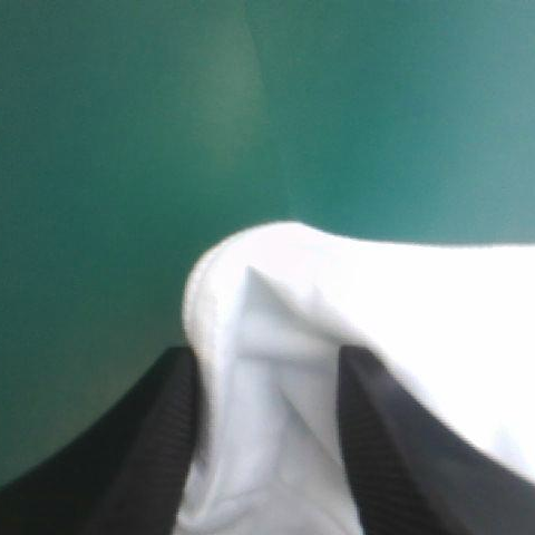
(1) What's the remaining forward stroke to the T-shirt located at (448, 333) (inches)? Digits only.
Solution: 0.4
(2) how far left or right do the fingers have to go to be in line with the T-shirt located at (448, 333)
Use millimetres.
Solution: right: 40
